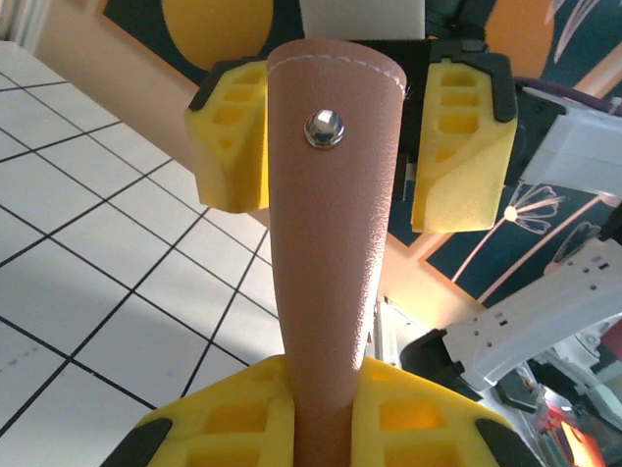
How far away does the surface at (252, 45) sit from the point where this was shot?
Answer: 0.623 m
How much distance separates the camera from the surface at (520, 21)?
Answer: 0.557 m
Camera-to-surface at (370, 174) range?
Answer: 0.066 m
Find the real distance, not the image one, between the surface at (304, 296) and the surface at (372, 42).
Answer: 0.129 m
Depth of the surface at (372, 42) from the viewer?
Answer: 0.156 m
